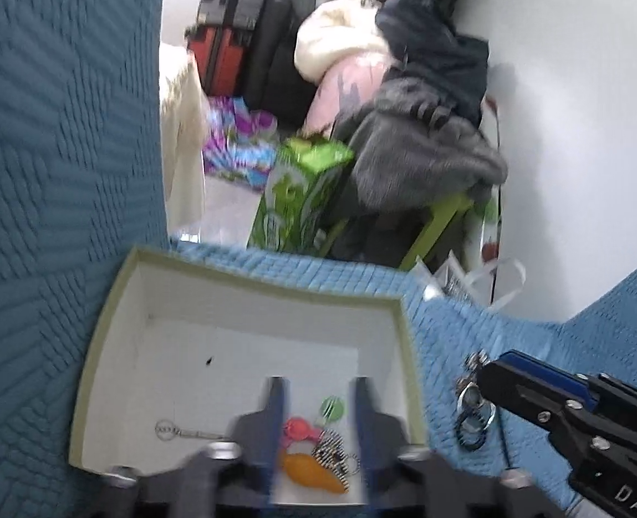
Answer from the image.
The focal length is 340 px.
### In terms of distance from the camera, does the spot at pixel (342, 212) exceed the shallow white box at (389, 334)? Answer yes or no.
Yes

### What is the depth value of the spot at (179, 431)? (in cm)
25.9 cm

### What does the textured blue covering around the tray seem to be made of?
Quilted fabric

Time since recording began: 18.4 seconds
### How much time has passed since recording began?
18.4 seconds have passed since recording began.

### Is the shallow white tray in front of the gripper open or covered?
The white tray is open at the top.

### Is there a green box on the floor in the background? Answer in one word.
Yes

